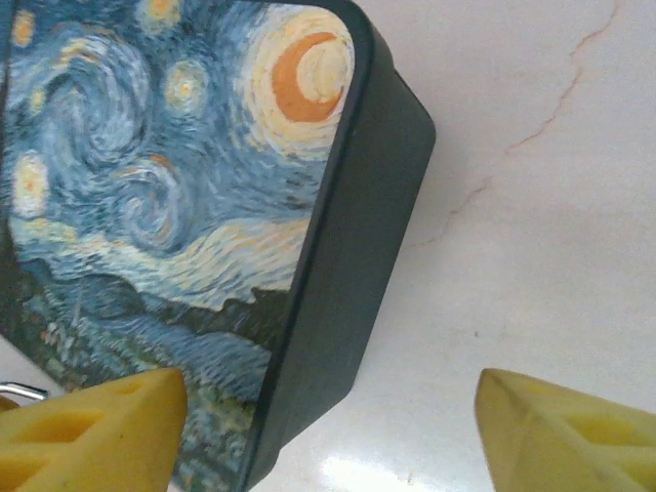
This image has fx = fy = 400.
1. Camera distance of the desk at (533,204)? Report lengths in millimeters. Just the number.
134
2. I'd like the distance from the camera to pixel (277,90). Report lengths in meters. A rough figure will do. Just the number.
0.09
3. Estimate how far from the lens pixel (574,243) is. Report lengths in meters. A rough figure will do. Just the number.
0.13
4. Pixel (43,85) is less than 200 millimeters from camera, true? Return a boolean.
true
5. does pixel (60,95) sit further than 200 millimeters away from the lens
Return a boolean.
false
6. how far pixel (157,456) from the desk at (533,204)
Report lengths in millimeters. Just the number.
129
